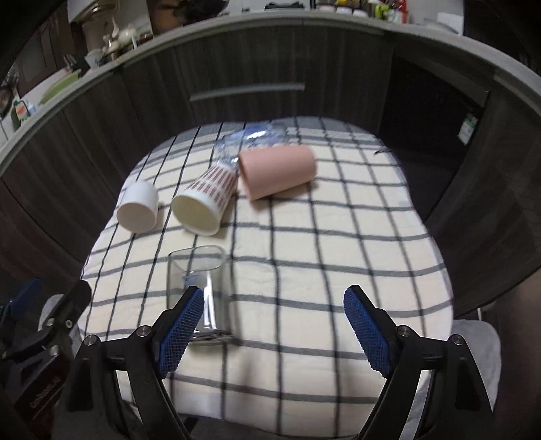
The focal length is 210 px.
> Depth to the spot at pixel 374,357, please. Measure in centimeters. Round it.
Its depth is about 7 cm.
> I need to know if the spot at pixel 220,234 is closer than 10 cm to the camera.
no
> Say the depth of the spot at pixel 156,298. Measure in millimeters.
Somewhere near 234 mm.
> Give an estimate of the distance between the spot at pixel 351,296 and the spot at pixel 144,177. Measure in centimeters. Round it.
It's about 46 cm.
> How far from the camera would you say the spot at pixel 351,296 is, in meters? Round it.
I'd say 0.10 m.
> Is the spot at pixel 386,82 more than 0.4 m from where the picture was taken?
yes
